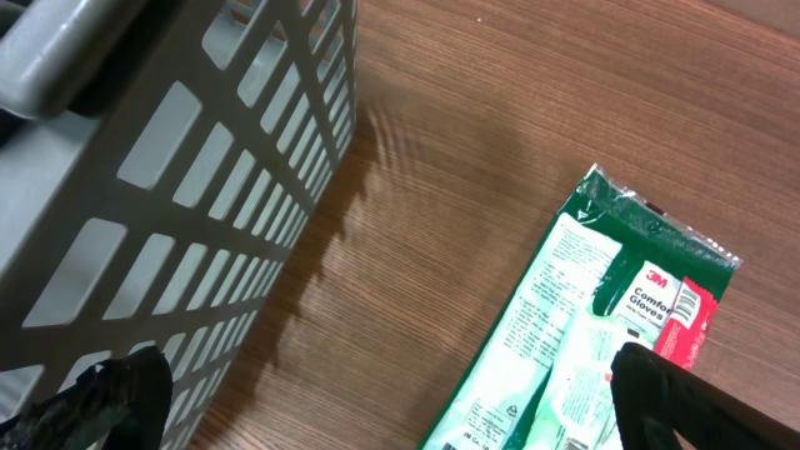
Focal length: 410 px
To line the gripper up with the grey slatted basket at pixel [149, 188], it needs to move 7 cm left.
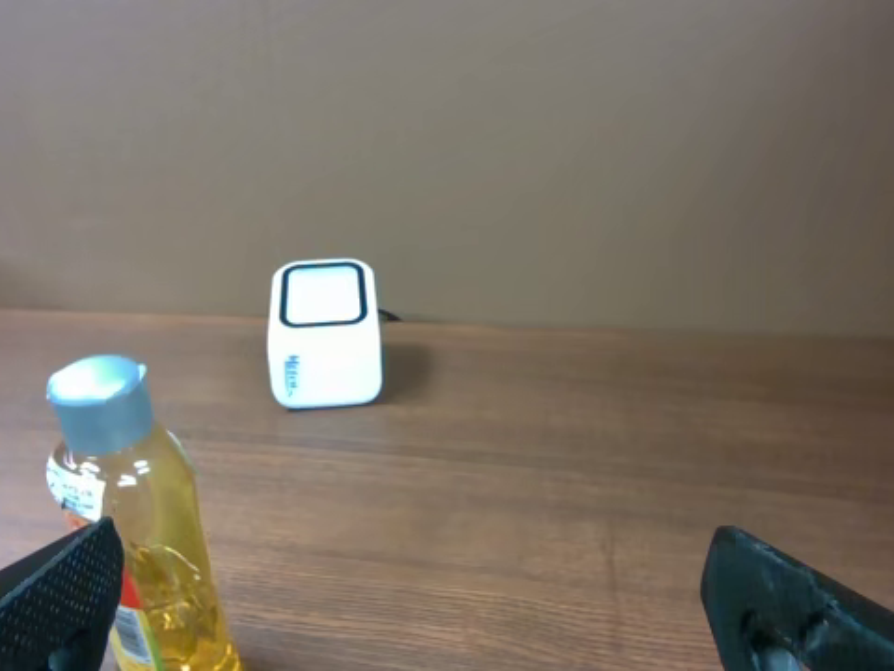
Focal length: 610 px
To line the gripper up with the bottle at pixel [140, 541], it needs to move 10 cm left.
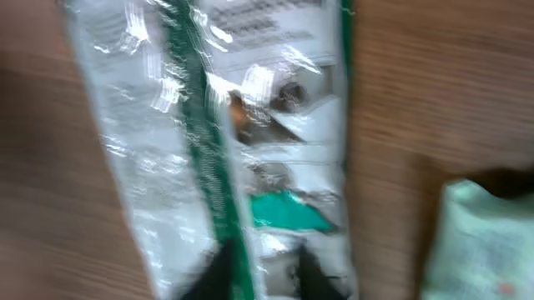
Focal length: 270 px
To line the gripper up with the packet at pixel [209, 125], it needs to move 3 cm left.
